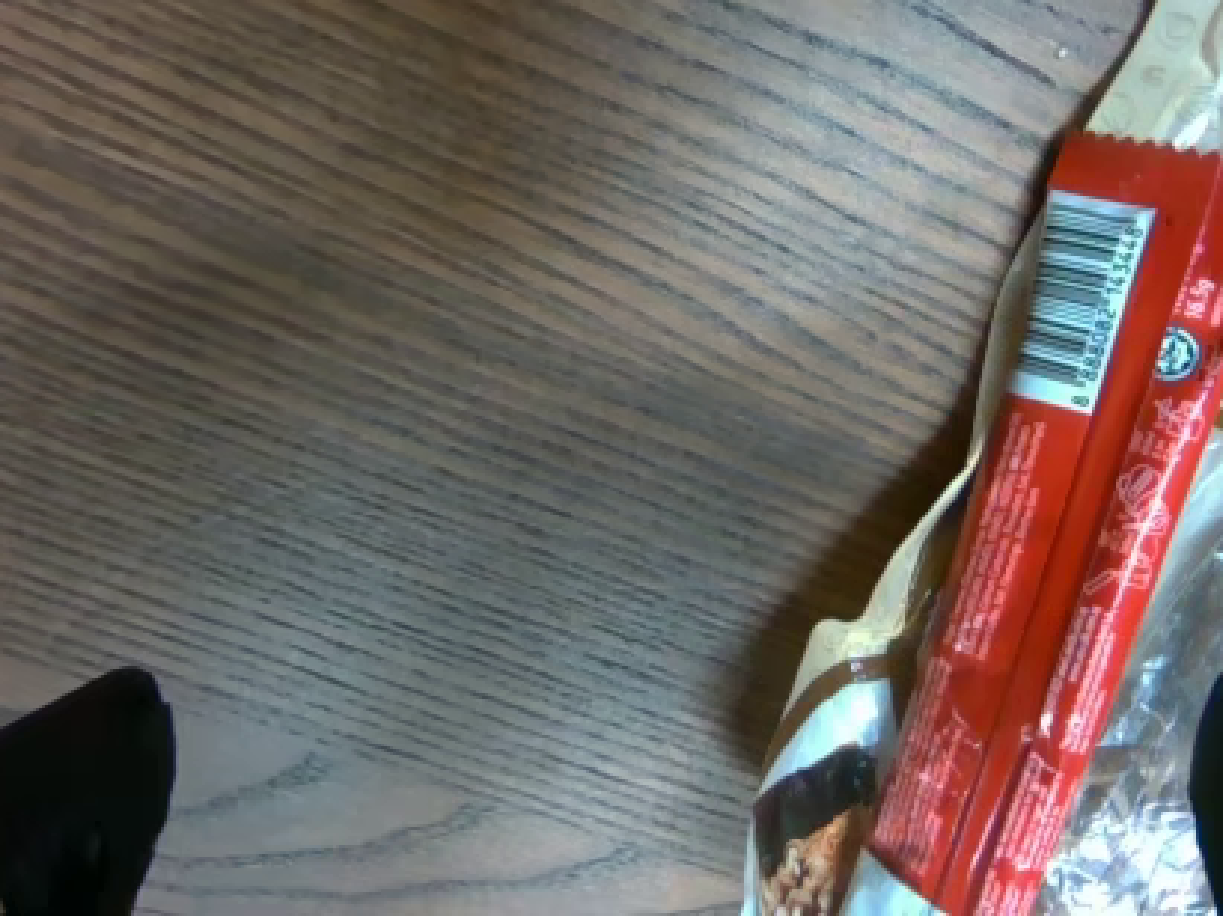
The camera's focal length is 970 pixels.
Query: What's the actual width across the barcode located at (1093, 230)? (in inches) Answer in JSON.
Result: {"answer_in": 0.5}
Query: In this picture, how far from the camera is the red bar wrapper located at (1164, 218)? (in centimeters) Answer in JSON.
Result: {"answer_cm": 14.4}
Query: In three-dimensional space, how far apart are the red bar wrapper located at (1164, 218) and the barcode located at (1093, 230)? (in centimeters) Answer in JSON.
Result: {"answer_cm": 1.0}
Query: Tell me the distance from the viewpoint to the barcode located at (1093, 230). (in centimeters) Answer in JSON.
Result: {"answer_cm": 14.9}
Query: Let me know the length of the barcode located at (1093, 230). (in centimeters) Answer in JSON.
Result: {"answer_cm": 3.3}
